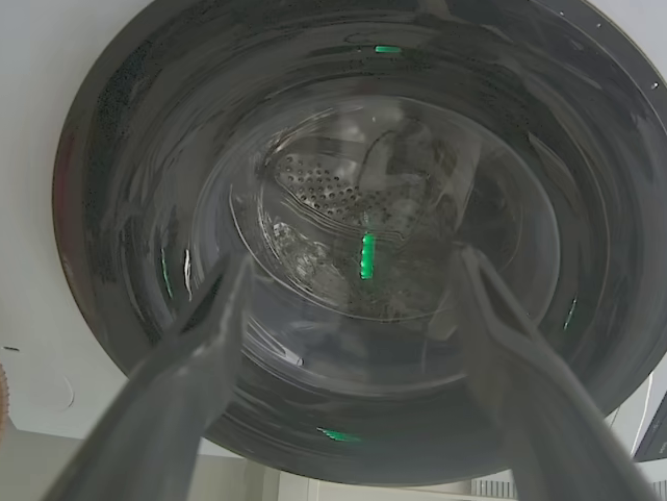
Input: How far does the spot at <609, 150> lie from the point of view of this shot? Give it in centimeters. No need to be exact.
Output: 33
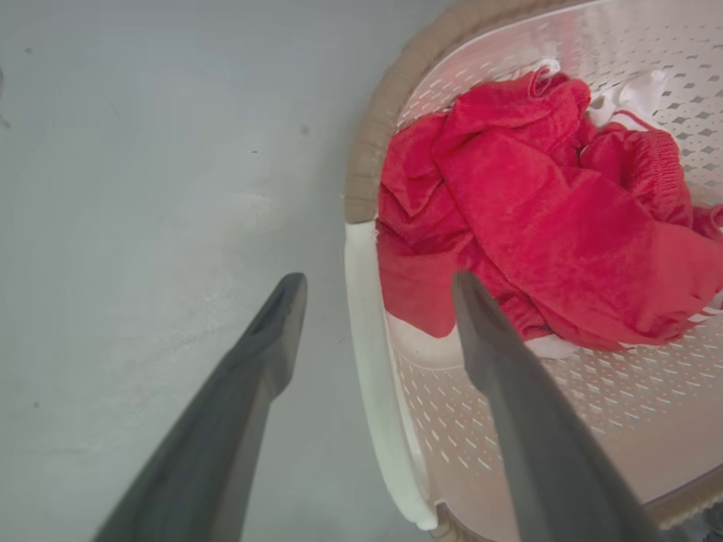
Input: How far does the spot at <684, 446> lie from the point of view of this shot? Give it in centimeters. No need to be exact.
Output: 20
